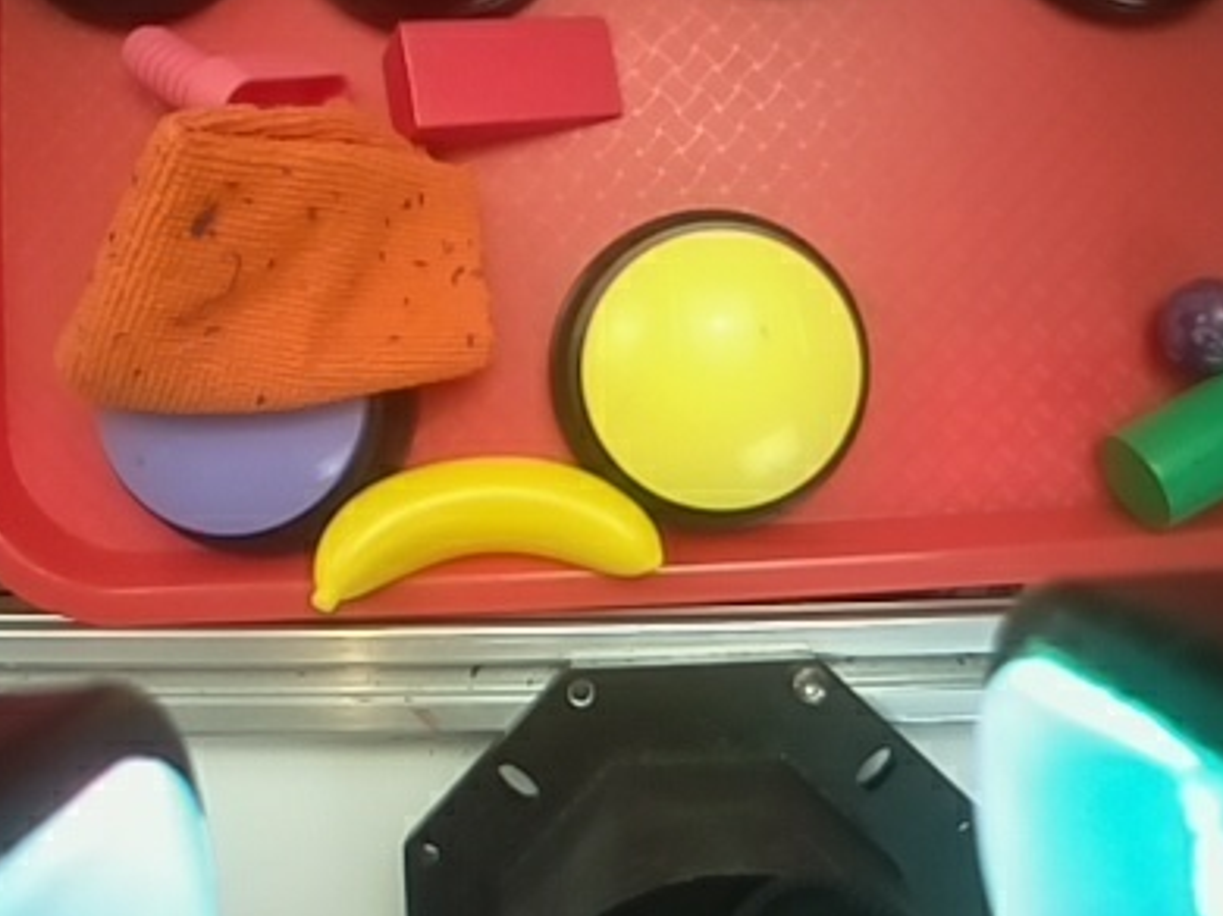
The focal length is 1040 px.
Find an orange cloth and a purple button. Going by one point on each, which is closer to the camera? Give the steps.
Orange cloth: at (280, 271), depth ≈ 24.1 cm
Purple button: at (233, 462), depth ≈ 27.8 cm
Depths: 24.1 < 27.8
Answer: orange cloth
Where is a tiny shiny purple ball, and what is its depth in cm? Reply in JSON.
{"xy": [1208, 327], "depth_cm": 27.7}
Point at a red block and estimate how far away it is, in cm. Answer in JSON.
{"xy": [503, 79], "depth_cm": 29.3}
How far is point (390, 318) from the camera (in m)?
0.27
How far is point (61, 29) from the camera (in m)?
0.31
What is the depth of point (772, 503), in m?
0.28
